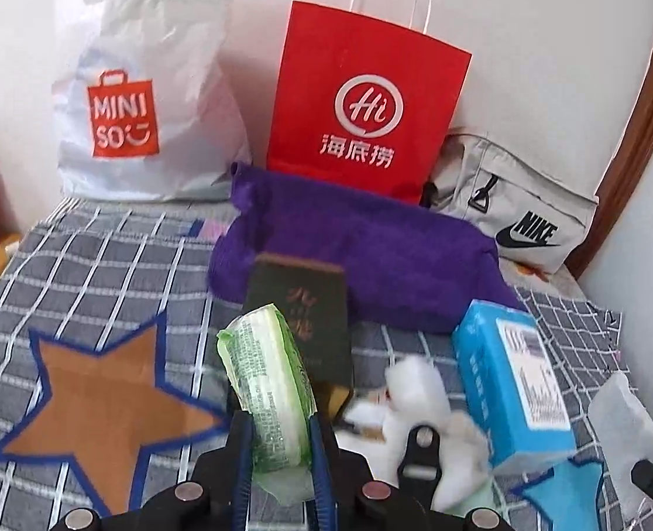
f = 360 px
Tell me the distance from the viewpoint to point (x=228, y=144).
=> 40.9 centimetres.
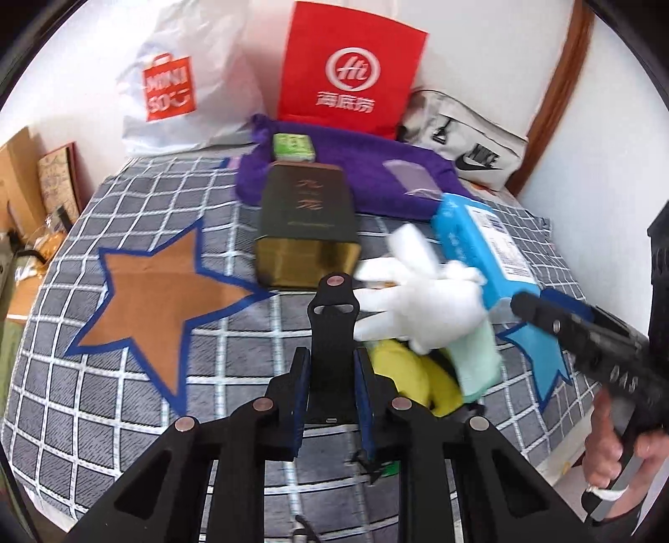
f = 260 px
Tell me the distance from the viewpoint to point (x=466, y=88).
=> 41.7 centimetres.
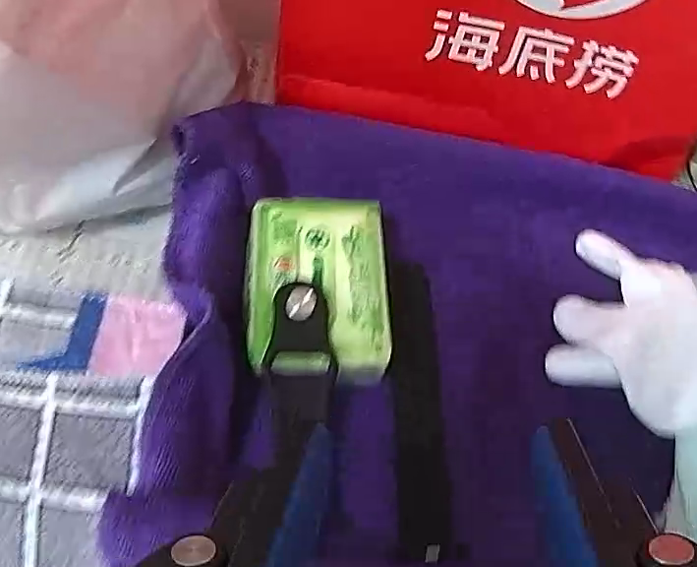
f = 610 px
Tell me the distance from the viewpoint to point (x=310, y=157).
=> 27.7 centimetres.
